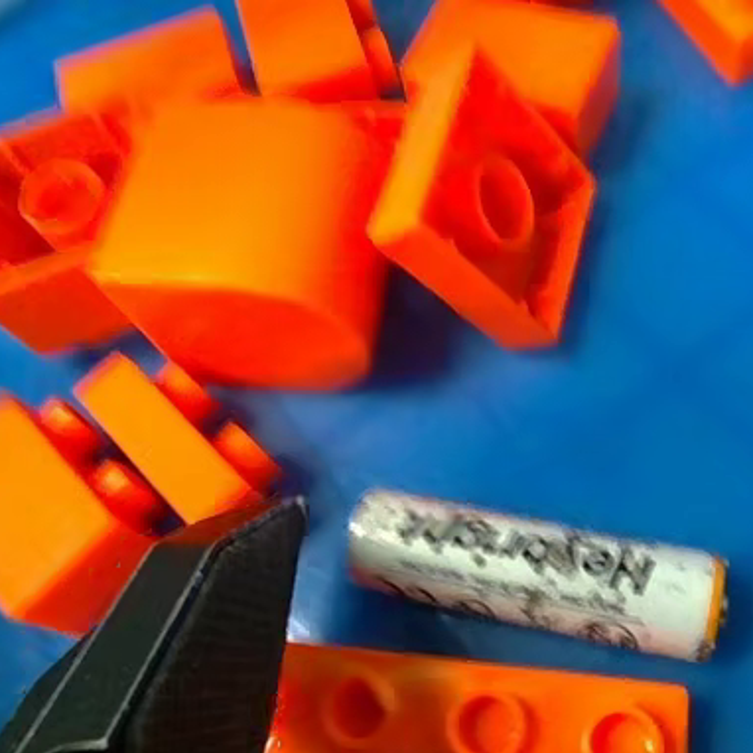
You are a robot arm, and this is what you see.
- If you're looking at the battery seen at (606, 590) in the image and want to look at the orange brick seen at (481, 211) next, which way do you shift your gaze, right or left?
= left
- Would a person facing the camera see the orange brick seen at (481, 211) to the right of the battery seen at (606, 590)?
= yes
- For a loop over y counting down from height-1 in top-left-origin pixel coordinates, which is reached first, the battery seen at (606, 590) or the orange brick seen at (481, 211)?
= the battery
